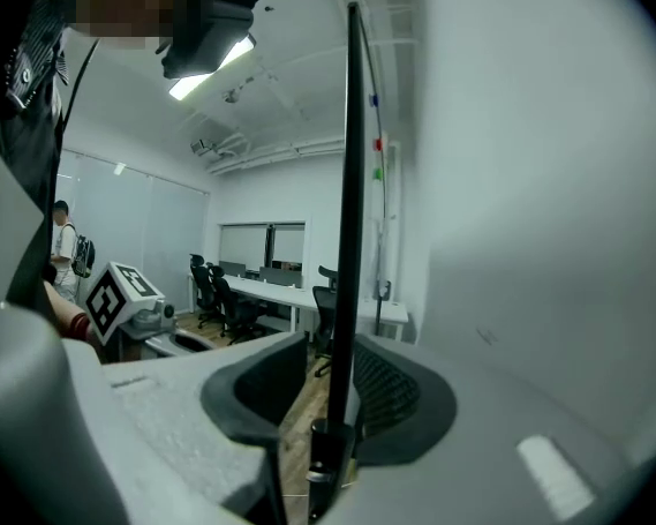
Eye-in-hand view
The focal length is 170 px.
**what depth is the spot at (379,366) at
Answer in cm. No need to be exact. Say it as you would aloud.**
Eight centimetres.

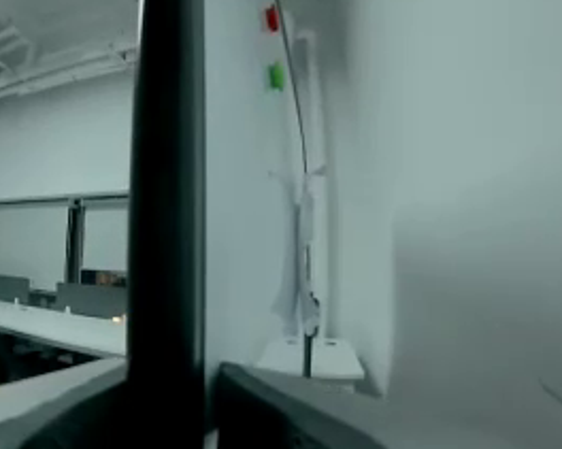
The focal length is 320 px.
**what depth is the spot at (179,169) at
Answer in cm. No need to be exact. Say it as you would aloud.**
Eight centimetres.

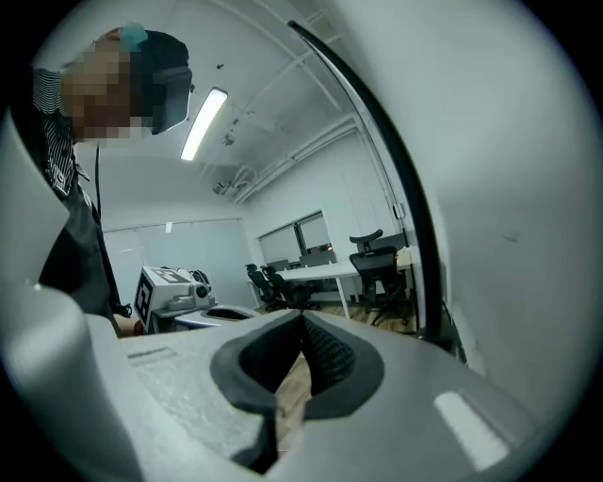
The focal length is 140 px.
**what depth is the spot at (221,351) at
Answer in cm. No need to be exact. Say it as you would aloud.**
Five centimetres.

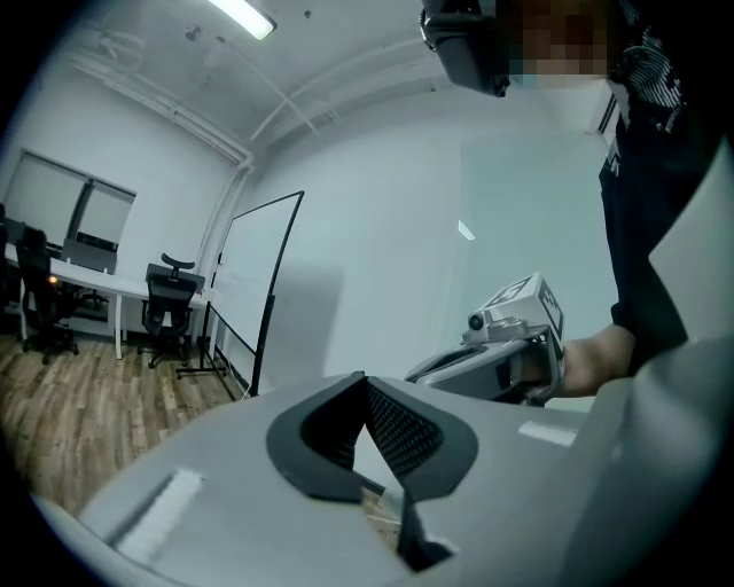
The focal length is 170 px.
**what depth is the spot at (502,362) at
Answer in cm. No need to be exact. Say it as you would aloud.**
Ten centimetres.

